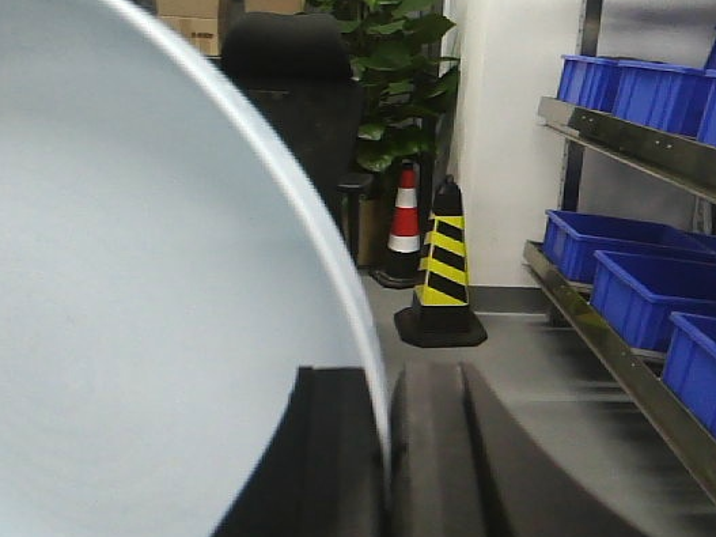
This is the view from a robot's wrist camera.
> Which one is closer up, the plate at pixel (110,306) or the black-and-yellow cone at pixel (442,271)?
The plate.
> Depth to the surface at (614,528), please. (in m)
0.07 m.
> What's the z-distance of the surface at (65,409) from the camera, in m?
0.16 m.
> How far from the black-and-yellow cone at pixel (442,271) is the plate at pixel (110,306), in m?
2.30 m.
